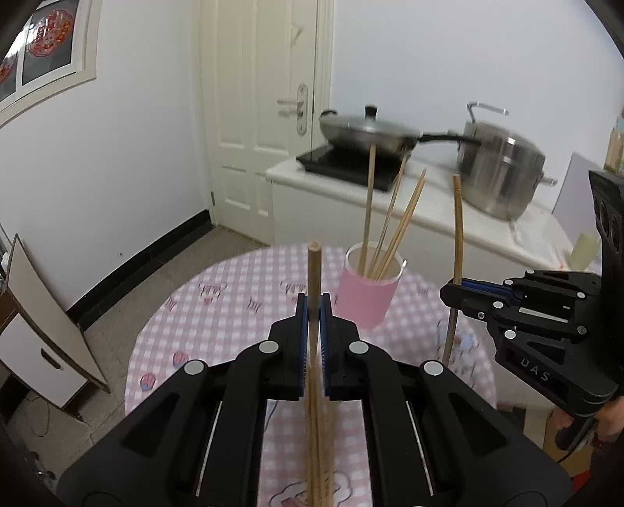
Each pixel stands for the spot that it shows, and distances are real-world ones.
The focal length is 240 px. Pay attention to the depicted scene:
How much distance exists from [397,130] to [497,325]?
2.051ft

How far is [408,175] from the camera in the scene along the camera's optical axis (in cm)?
71.3

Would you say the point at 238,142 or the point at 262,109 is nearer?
the point at 262,109

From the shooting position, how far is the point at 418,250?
1.792 ft

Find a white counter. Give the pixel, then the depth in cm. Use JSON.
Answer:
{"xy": [429, 218], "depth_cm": 49.9}

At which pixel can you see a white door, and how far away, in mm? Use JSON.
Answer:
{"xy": [265, 117], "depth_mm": 1117}

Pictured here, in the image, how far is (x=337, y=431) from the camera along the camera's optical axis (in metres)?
0.220

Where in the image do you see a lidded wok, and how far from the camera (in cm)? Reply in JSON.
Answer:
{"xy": [367, 131], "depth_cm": 56.5}

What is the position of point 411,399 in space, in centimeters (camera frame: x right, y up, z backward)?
(3.2, -5.2, -6.2)

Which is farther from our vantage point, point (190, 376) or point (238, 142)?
point (238, 142)

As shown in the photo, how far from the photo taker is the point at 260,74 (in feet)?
3.236

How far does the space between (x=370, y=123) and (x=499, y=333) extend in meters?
0.683

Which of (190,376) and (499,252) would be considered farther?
(499,252)

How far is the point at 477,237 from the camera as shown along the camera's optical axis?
454mm

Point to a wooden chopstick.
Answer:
[314, 269]

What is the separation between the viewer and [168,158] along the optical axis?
1.303 m

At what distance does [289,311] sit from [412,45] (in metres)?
0.968

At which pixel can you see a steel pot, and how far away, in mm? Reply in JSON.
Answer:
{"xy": [503, 176], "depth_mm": 461}

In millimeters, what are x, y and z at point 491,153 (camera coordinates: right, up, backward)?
(455, 224, -467)

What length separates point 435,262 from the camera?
0.537m

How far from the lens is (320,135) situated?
1029 mm

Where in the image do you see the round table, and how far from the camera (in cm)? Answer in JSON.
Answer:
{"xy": [218, 312], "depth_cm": 35.8}

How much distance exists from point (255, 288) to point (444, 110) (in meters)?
0.876
